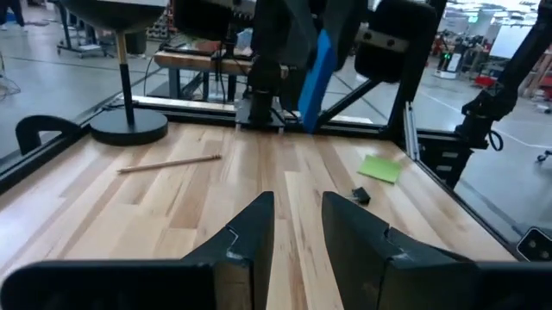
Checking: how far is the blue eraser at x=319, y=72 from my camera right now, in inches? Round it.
Around 6 in

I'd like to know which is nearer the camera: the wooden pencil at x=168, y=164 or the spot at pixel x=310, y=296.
The spot at pixel x=310, y=296

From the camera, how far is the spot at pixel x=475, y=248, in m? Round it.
Around 0.41 m

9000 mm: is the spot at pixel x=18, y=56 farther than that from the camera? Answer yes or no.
No

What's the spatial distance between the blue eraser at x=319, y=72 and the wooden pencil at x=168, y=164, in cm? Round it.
Around 43 cm

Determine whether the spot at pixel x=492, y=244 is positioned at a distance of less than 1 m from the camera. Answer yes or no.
Yes

